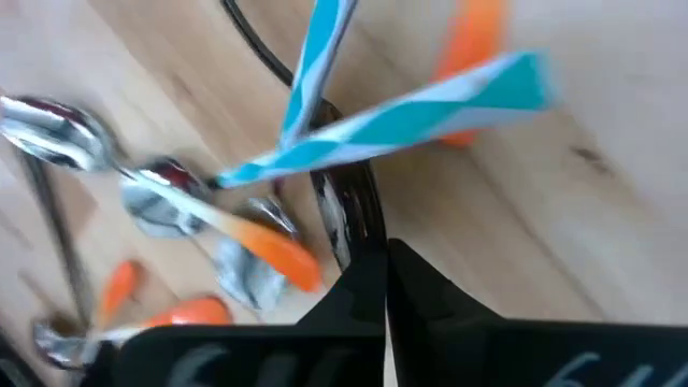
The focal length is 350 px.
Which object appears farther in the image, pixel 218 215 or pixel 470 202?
pixel 218 215

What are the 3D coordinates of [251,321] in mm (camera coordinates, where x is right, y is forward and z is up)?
(-48, 170, -62)

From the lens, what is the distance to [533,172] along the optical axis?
3.97 inches

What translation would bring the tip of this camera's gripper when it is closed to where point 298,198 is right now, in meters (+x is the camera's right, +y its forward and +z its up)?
(-0.030, 0.026, 0.018)

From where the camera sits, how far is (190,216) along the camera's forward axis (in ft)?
0.489

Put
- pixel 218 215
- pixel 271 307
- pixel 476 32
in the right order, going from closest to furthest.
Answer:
pixel 476 32, pixel 218 215, pixel 271 307

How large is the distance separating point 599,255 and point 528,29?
0.223 feet

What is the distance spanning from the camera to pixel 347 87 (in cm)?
11.3

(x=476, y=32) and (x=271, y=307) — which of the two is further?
(x=271, y=307)

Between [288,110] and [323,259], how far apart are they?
0.063 m

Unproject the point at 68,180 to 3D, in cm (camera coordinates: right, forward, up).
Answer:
(-15.3, 18.8, 0.9)

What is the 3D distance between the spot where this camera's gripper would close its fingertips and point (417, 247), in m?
0.020

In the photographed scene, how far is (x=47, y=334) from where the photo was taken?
0.248m

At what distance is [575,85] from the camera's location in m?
0.090

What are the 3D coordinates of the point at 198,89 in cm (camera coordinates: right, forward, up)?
(-5.9, 13.5, 4.2)

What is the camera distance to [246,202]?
145mm

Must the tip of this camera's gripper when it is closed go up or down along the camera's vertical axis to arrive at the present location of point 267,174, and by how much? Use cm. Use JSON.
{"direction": "up", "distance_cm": 2.5}

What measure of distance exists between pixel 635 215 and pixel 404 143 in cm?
7.1

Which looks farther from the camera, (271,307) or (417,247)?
(271,307)

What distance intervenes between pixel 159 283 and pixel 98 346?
9.2cm

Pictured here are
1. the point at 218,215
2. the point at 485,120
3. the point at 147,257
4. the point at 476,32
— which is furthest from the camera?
the point at 147,257

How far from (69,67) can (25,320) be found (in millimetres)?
233

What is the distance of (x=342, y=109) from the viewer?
0.381 feet

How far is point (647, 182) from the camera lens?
0.299 feet

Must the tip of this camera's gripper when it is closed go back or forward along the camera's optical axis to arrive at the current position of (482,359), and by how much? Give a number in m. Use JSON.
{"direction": "back", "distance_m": 0.068}

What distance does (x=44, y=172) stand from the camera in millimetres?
194

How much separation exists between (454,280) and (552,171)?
4.8 centimetres
